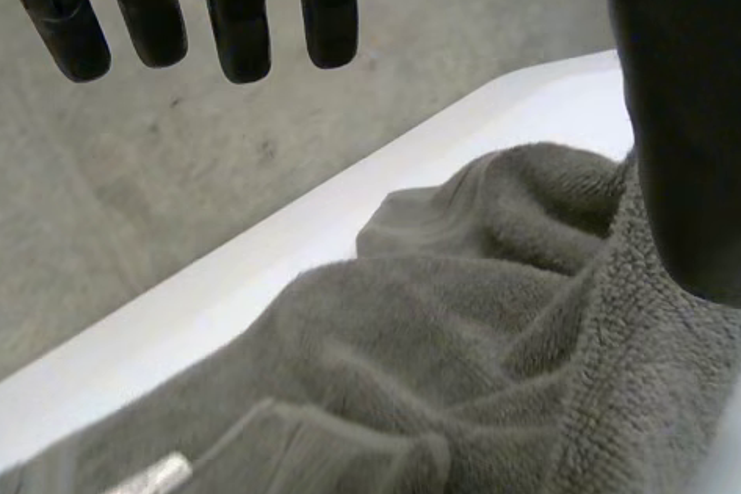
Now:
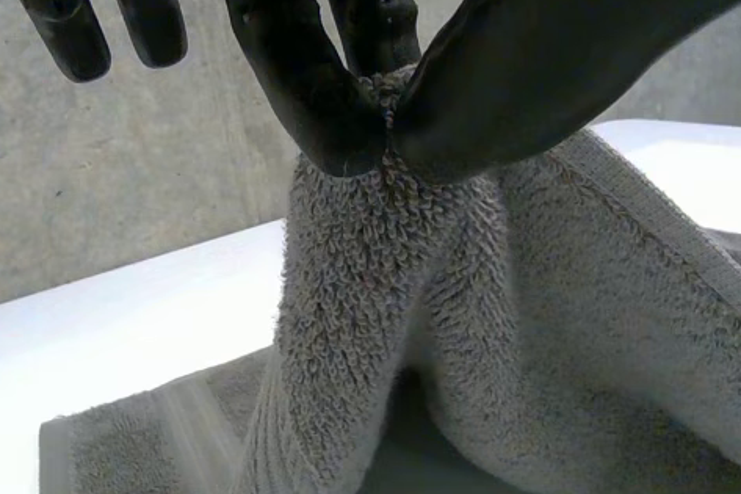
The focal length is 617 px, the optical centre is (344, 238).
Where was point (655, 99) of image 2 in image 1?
[535, 45]
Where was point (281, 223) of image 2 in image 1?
[168, 284]
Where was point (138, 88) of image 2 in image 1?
out of view
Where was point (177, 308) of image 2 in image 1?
[49, 423]
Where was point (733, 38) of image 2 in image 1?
out of view
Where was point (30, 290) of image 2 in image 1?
out of view
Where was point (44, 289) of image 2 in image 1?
out of view
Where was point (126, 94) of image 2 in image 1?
out of view
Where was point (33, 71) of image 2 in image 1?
out of view
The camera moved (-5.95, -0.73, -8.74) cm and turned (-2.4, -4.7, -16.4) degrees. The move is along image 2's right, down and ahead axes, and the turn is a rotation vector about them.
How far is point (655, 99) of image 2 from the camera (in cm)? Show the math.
Same point in image 1: (535, 45)
Lens distortion: small
Corrected for the turn = (535, 45) rotated by (2.4, 4.7, 16.4) degrees = (648, 82)
Parallax in y = 82 - 99 = -17 px
Pixels from centre = 82 - 238 = -156 px
Depth = (focal length · move down - pixels from centre · move ahead) / parallax = (617 · (-0.73) - (-156) · (-8.74)) / (-17) = (-450.41 - 1363.44) / (-17) = -1813.85 / (-17) = 106.7 cm
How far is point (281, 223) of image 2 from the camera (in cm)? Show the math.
Same point in image 1: (168, 284)
Lens distortion: small
Corrected for the turn = (168, 284) rotated by (2.4, 4.7, 16.4) degrees = (219, 214)
Parallax in x = 219 - 281 = -62 px
Pixels from centre = 219 - 344 = -125 px
Depth = (focal length · move right - pixels from centre · move ahead) / parallax = (617 · (-5.95) - (-125) · (-8.74)) / (-62) = (-3671.15 - 1092.5) / (-62) = -4763.65 / (-62) = 76.8 cm
